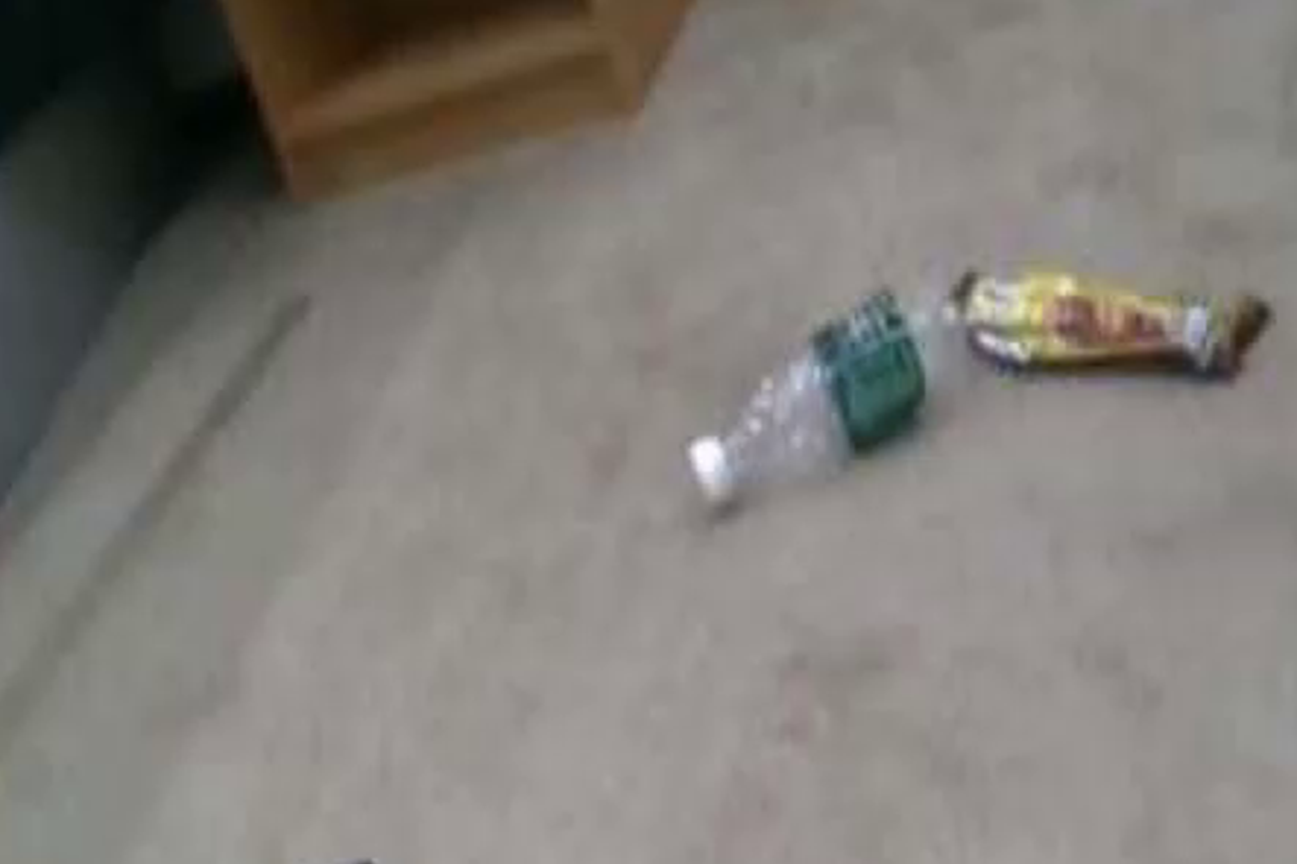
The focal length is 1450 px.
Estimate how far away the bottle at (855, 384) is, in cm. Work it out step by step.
Real size ≈ 18.1 cm
Edge pixels: (699, 483), (959, 320)
Apparent size = √((959 − 699)² + (483 − 320)²) = 307 px
Depth = focal length × real size ÷ apparent size = 1450 × 18.1 ÷ 307 = 85.5 cm
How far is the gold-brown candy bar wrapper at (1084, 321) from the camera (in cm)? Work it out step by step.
Real size ≈ 18.6 cm
Edge pixels: (960, 316), (1259, 329)
Apparent size = √((1259 − 960)² + (329 − 316)²) = 299 px
Depth = focal length × real size ÷ apparent size = 1450 × 18.6 ÷ 299 = 90.2 cm
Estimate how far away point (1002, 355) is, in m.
0.91
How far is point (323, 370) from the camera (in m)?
1.21
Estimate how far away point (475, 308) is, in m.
1.21
